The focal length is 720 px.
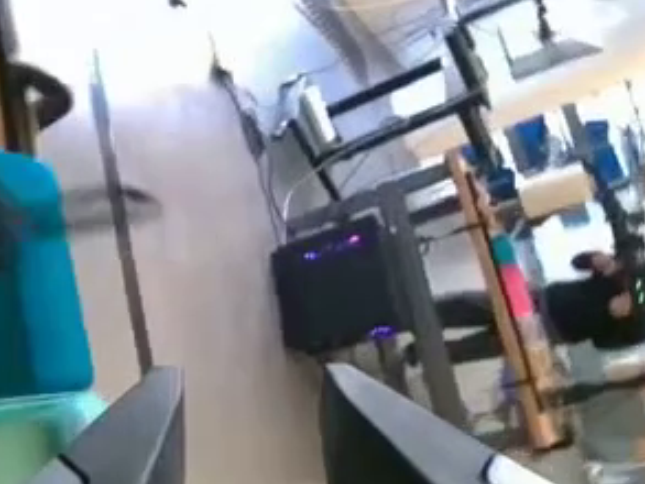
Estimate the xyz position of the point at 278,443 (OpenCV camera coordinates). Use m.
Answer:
(-0.169, 0.752, 2.647)

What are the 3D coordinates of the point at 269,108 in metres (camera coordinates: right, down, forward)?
(-0.288, -0.692, 3.759)

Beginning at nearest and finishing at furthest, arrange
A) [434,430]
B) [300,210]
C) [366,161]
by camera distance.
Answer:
[434,430], [300,210], [366,161]

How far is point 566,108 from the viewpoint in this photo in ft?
13.87

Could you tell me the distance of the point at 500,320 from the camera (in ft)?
9.44

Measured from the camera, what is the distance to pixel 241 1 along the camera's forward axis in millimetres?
3948

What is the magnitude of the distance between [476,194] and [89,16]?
1676mm

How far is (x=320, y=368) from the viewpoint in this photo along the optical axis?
3.20m

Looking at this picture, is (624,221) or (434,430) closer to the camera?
(434,430)

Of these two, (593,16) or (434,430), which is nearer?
(434,430)

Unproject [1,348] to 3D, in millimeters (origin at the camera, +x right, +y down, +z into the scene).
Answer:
(-253, 84, 527)

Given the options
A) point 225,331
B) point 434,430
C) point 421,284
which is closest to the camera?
point 434,430

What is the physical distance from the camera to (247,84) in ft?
11.93

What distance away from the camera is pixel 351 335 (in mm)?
2895

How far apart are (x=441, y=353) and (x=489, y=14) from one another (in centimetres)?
201.8

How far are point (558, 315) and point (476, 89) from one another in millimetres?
1155

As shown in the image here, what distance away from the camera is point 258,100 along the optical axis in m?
3.69

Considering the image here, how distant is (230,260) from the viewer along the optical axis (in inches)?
110.56

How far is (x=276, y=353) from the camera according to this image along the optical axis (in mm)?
2887

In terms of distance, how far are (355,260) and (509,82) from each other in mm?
1634

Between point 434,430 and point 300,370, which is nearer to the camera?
point 434,430

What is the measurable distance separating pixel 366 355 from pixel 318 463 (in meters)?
0.56

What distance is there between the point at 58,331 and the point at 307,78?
3692 mm
